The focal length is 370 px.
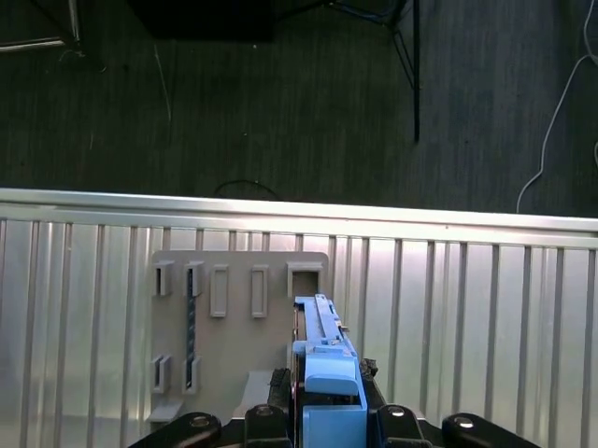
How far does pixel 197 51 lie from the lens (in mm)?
1258

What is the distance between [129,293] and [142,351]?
71mm

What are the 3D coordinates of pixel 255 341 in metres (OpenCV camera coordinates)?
(-0.051, 0.132, 0.432)

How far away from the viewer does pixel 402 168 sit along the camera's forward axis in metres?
1.261

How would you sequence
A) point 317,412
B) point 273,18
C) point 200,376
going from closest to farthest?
point 317,412
point 200,376
point 273,18

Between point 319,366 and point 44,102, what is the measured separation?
59.61 inches

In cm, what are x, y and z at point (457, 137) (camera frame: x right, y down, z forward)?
(54.6, -31.3, 126.8)

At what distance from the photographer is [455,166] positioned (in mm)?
1265

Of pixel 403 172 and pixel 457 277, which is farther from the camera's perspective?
pixel 403 172

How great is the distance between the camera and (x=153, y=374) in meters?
0.410

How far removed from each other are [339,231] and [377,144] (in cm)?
89.5

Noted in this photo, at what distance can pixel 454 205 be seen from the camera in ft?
4.143

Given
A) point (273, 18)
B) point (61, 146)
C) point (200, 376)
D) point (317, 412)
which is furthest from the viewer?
point (61, 146)

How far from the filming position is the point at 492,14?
1.284 meters

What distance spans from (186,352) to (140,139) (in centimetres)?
103.7

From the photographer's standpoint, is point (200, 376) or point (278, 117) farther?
point (278, 117)

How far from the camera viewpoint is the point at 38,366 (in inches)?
17.26

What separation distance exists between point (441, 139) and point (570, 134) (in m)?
0.462

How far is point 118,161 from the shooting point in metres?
1.256

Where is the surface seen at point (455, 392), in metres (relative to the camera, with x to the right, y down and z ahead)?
(0.189, 0.199, 0.443)

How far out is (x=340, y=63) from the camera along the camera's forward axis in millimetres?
1260

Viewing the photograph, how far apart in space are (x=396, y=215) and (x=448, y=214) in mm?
62

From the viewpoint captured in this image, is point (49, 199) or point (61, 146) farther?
point (61, 146)
